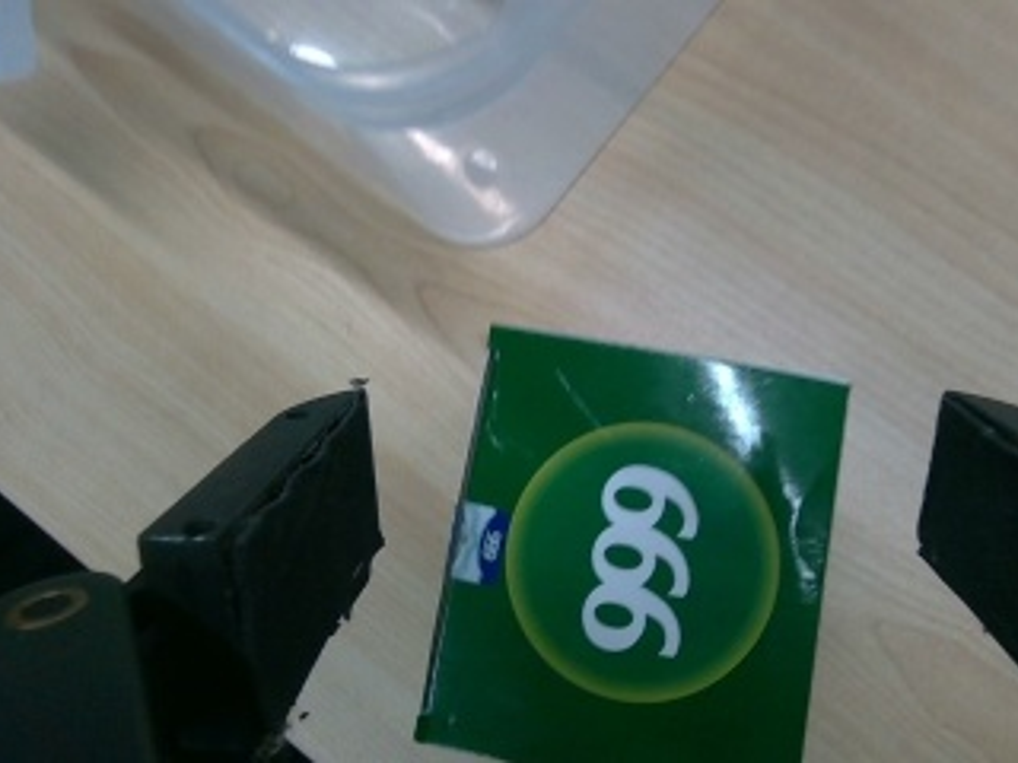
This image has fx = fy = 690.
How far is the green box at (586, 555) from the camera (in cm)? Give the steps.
Physical size: about 7.4 cm
Edge pixels: (453, 535), (821, 591)
Size in the image = sqrt((821 - 453)^2 + (591 - 535)^2) = 372 px
Distance from the camera = focal length * physical size / size in the image = 690 * 7.4 / 372 = 13.7 cm
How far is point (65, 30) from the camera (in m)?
0.24
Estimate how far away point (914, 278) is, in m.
0.22
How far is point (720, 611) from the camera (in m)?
0.13
